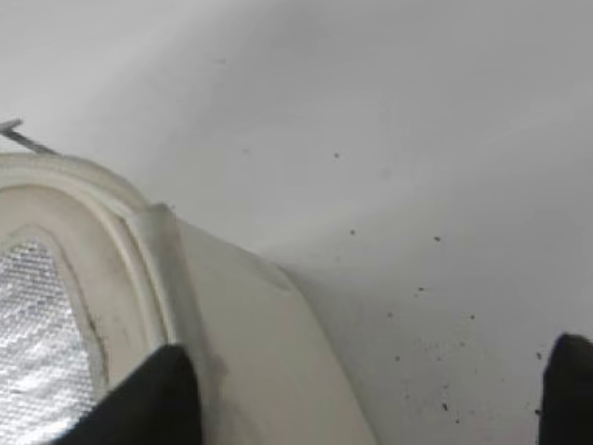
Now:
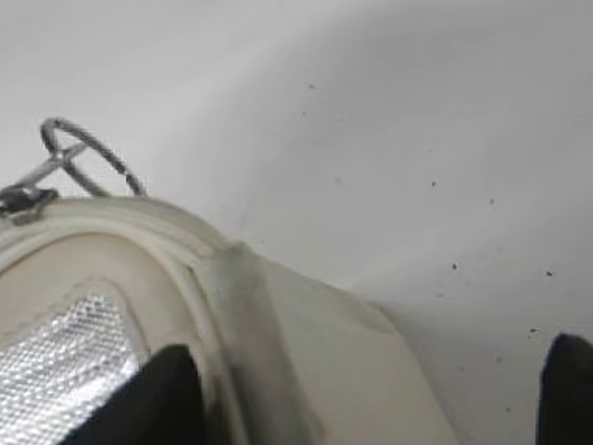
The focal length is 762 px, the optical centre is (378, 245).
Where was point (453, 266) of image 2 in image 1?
[351, 232]
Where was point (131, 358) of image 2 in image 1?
[64, 298]
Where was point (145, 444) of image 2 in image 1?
on the gripper
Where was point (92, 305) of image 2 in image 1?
[27, 251]
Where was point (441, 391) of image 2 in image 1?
[337, 344]
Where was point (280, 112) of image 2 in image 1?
[189, 84]
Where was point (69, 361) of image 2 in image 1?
[5, 302]
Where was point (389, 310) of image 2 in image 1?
[291, 271]
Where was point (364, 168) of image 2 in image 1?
[270, 140]
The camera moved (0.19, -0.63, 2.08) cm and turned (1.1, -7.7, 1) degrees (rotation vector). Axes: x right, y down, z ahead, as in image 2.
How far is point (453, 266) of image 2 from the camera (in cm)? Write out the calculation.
In image 1: (351, 232)
Lens distortion: small
Corrected for the turn = (351, 232) rotated by (-1.1, 7.7, -1) degrees = (454, 246)
Shift in y = 246 − 266 = -20 px
Pixels from centre = 246 − 245 = 1 px
Depth = (focal length × move down − pixels from centre × move ahead) / shift = (762 × (-0.63) − 1 × 2.08) / (-20) = (-480.06 − 2.08) / (-20) = -482.14 / (-20) = 24.1 cm
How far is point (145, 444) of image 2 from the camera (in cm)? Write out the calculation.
In image 1: it moves with the camera, so can't triangulate
Depth ≈ 9.5 cm
